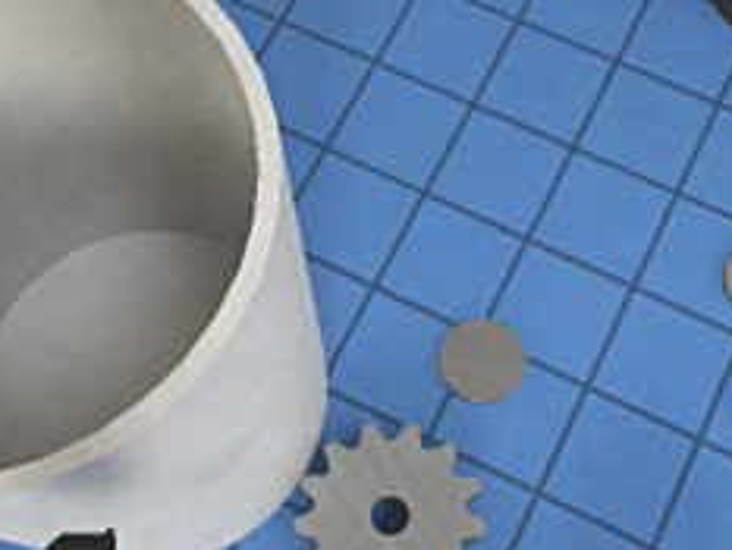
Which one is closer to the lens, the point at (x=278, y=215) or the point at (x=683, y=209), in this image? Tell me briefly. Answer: The point at (x=278, y=215), it seems.
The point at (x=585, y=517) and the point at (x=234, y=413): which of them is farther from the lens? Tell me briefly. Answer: The point at (x=585, y=517) is more distant.
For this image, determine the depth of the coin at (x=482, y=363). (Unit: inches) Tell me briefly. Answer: 8.6 in from the camera.
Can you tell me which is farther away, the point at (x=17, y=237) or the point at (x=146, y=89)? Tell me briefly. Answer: The point at (x=17, y=237), it's more distant.
